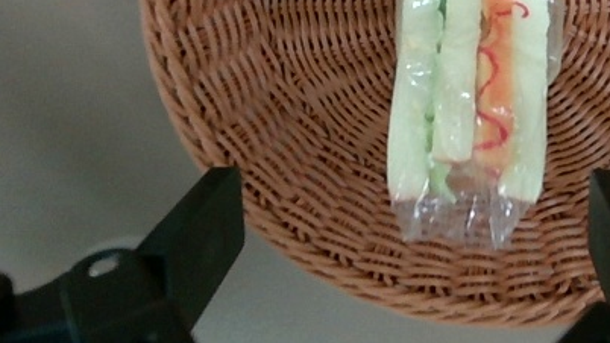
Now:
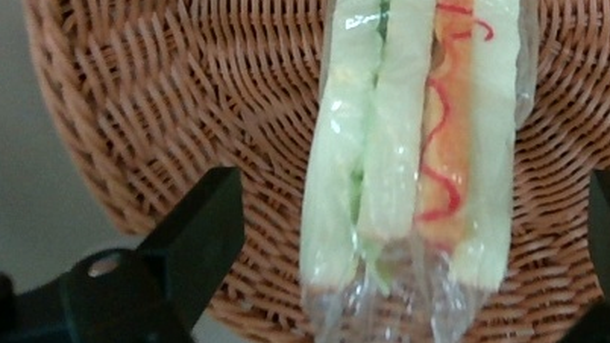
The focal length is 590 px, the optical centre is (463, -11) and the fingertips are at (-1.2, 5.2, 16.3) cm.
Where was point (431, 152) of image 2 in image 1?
[484, 100]
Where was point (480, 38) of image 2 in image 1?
[518, 15]
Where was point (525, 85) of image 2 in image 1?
[554, 51]
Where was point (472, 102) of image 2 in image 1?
[515, 62]
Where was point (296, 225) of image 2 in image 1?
[350, 182]
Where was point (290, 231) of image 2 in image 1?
[345, 187]
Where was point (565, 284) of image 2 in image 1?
[579, 232]
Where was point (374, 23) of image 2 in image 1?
[435, 4]
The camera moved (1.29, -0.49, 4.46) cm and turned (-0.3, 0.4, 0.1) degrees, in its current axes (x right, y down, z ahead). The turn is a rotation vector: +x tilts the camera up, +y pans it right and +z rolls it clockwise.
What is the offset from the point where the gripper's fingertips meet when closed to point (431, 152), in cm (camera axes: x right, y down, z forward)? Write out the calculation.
Match in image 1: (484, 100)
Lens distortion: small
With the camera's turn undone = (484, 100) rotated by (0.3, -0.4, -0.1) degrees = (480, 97)
Parallax in y = 97 - 152 = -55 px
Pixels from centre = 97 - (-11) = 108 px
Depth = (focal length × move down - pixels from centre × move ahead) / parallax = (590 × (-0.49) - 108 × 4.46) / (-55) = (-289.1 - 481.68) / (-55) = -770.78 / (-55) = 14.0 cm
Right of the camera = (x - centre x) × depth / focal length = (431 - 463) × 14.0 / 590 = -0.8 cm
Down from the camera = (y - centre y) × depth / focal length = (152 - (-11)) × 14.0 / 590 = 3.9 cm
From the fingertips = (right, down, depth) - fingertips = (-0.8, 3.9, 14.0) - (-1.2, 5.2, 16.3) = (0.4, -1.3, -2.3) cm
Between the fingers? maybe
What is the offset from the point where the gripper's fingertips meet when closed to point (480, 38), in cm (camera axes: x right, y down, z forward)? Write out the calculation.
Match in image 1: (518, 15)
Lens distortion: small
With the camera's turn undone = (518, 15) rotated by (0.3, -0.4, -0.1) degrees = (514, 12)
Parallax in x = 514 - 480 = 34 px
Pixels from centre = 514 - 463 = 51 px
Depth = (focal length × move right - pixels from centre × move ahead) / parallax = (590 × 1.29 - 51 × 4.46) / 34 = (761.1 - 227.46) / 34 = 533.64 / 34 = 15.7 cm
Right of the camera = (x - centre x) × depth / focal length = (480 - 463) × 15.7 / 590 = 0.5 cm
Down from the camera = (y - centre y) × depth / focal length = (38 - (-11)) × 15.7 / 590 = 1.3 cm
From the fingertips = (right, down, depth) - fingertips = (0.5, 1.3, 15.7) - (-1.2, 5.2, 16.3) = (1.7, -3.9, -0.6) cm
Between the fingers? no
